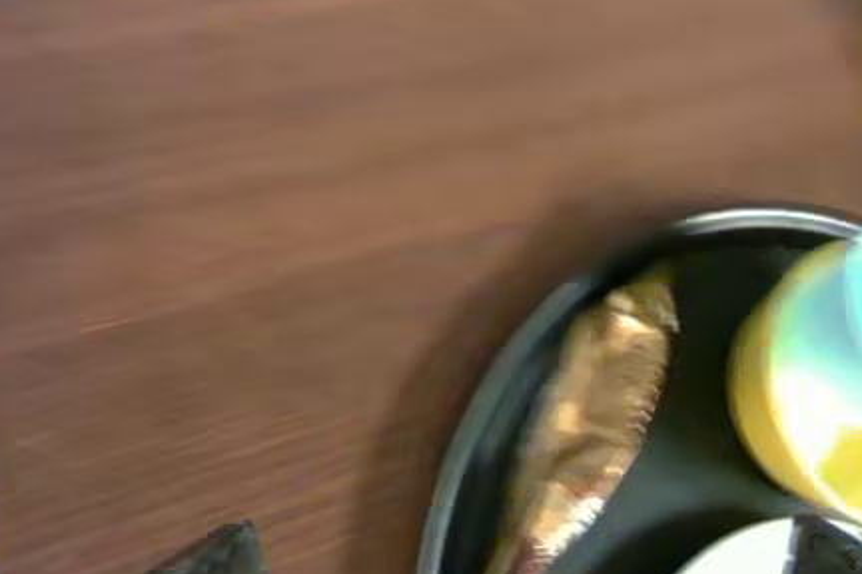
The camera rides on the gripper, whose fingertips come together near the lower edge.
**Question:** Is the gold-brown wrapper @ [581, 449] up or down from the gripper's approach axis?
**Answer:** Shift down.

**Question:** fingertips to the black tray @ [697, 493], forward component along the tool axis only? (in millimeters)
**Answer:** 148 mm forward.

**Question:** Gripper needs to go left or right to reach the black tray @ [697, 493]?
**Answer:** Right.

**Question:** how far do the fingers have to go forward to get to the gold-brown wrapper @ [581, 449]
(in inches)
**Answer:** The gold-brown wrapper @ [581, 449] is 5.0 in ahead.

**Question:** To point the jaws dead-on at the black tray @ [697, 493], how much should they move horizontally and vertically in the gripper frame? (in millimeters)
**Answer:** It's 73 mm right and 116 mm down.

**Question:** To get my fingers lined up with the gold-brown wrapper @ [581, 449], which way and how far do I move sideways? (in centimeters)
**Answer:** 2.0 cm right or so.

